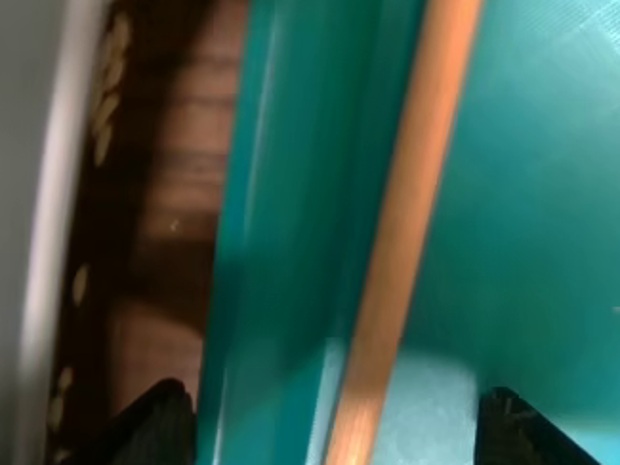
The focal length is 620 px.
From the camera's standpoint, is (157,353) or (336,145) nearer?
(336,145)

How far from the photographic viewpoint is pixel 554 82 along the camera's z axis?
88 mm

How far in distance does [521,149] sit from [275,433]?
62mm

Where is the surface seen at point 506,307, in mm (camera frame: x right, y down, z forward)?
(31, 12, 97)

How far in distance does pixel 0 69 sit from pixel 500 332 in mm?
92

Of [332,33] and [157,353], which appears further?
[157,353]

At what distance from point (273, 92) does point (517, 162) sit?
3.9 centimetres

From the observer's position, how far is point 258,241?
10.1 centimetres

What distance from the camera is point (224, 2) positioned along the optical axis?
96 millimetres

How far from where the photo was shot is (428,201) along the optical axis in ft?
0.31

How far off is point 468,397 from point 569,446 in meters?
0.03

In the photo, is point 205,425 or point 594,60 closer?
point 594,60

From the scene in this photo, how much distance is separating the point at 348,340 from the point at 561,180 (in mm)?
42

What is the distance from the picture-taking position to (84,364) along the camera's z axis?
0.12 metres

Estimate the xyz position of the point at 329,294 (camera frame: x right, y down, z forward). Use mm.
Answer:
(3, 10, 102)

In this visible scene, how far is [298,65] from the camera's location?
9.4 centimetres

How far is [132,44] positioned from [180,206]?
0.03 m

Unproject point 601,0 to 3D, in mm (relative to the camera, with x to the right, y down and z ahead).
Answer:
(41, -33, 83)

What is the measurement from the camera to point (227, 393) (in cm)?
10.7

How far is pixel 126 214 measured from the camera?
11.1cm

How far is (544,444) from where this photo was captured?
0.07m
